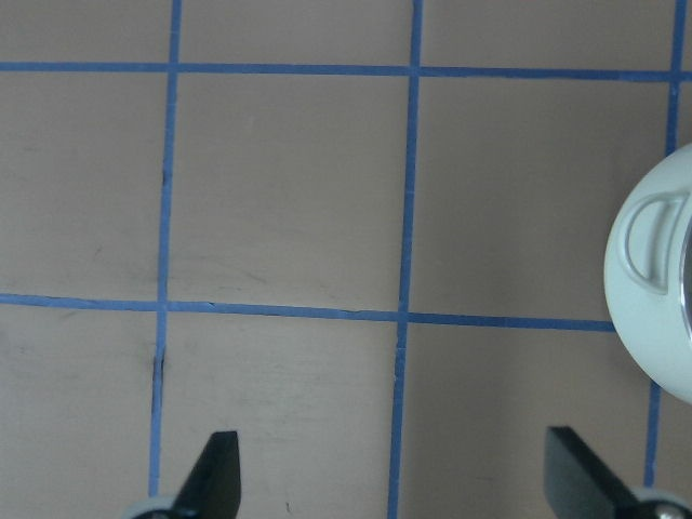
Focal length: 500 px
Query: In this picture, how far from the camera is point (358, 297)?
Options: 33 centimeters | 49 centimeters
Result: 49 centimeters
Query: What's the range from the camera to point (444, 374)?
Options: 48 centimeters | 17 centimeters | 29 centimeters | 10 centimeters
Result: 48 centimeters
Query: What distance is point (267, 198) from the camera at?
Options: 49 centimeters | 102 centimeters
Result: 49 centimeters
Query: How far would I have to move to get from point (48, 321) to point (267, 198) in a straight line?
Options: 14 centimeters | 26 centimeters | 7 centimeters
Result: 26 centimeters
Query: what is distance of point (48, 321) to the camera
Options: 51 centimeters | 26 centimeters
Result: 51 centimeters
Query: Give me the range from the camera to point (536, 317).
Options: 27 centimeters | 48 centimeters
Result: 48 centimeters
